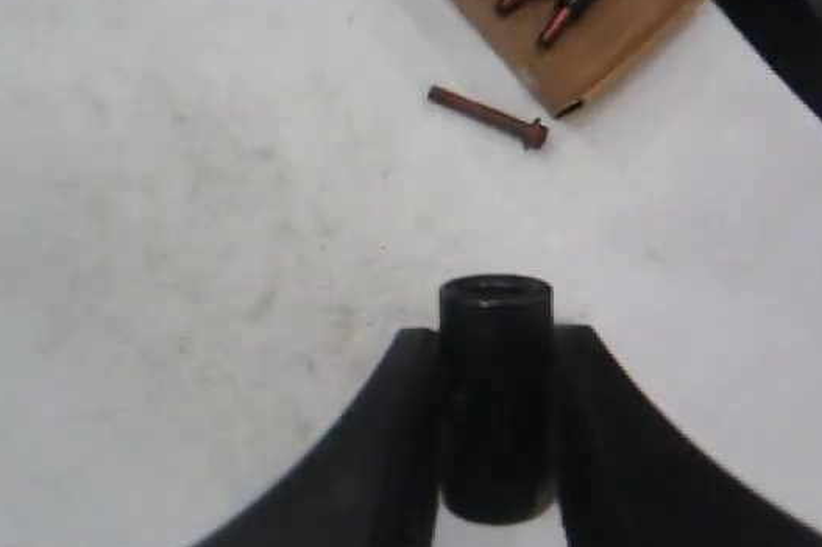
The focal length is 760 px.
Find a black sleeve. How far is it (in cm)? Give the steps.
Pixel: (496, 407)
Edge pixels: (496, 275), (496, 524)
Size in the image = 524 − 275 = 249 px
True size ≈ 3.5 cm
Depth = focal length × true size / size in the image = 760 × 3.5 / 249 = 10.7 cm
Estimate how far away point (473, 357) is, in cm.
10.8
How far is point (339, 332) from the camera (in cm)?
41.3
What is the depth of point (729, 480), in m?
0.076
